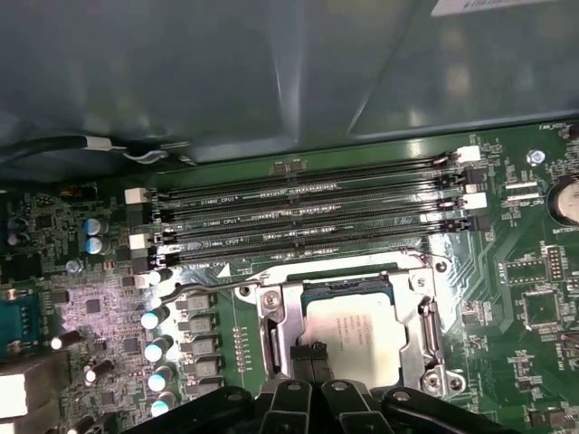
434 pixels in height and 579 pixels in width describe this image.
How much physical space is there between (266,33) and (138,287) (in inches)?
5.39

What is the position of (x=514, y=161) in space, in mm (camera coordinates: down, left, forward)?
(-29, -109, 172)

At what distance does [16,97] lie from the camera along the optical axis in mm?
92

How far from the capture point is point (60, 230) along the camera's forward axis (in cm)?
17.5

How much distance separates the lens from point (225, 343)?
0.172 m

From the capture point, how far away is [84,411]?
173mm

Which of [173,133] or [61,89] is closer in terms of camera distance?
[61,89]

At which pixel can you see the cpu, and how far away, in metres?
(357, 330), 0.163 metres

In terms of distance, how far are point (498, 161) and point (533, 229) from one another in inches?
1.43

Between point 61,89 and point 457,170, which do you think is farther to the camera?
point 457,170

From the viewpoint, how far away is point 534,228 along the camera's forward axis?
0.170 m

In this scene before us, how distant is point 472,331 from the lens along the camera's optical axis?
0.557ft

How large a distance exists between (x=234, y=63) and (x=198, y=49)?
0.035 feet

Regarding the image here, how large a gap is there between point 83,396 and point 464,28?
0.211 metres

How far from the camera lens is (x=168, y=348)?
6.76 inches

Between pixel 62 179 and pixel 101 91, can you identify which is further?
pixel 62 179

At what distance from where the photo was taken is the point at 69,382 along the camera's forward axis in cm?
17.2

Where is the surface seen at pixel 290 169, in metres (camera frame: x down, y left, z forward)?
(-0.025, -0.002, 0.172)
